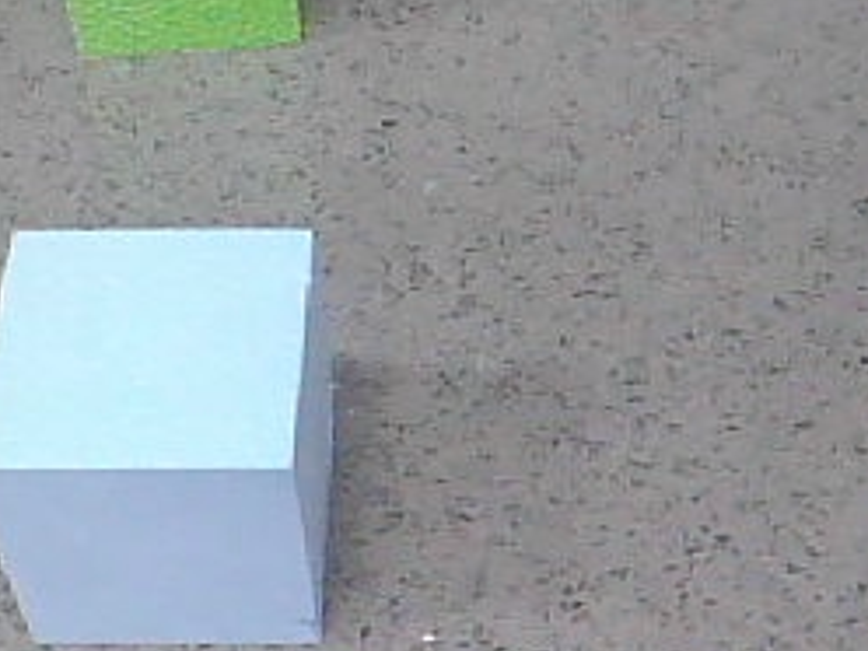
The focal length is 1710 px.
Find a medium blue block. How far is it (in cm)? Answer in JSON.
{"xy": [148, 439], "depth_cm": 31.0}
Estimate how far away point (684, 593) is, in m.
0.357
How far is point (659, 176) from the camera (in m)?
0.433
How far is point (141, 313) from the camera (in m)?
0.328
